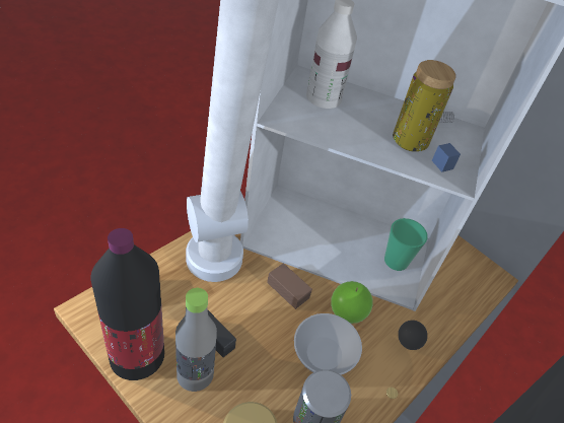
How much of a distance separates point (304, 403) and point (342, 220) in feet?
1.577

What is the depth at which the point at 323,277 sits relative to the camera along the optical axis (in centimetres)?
107.3

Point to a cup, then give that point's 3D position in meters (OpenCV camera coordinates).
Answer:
(408, 235), at (0.265, 0.051, 1.099)

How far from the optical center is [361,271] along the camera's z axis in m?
1.088

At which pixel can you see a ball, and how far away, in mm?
(412, 335), 949 mm

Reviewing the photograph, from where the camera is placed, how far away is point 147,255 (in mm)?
749

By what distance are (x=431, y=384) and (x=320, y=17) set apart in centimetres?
110.8

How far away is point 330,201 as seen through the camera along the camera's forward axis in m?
1.205

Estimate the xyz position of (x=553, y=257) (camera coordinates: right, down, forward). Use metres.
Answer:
(1.269, 0.215, 2.408)

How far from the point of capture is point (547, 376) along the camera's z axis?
1.133m

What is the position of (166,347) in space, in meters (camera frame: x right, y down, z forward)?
(-0.195, 0.233, 0.935)

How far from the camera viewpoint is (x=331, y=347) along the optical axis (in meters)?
0.965

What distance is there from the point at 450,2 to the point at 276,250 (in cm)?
56.6

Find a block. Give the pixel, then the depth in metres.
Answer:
(289, 285), 1.010 metres

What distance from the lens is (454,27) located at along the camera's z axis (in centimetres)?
84.5

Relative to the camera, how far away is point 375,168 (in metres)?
1.096
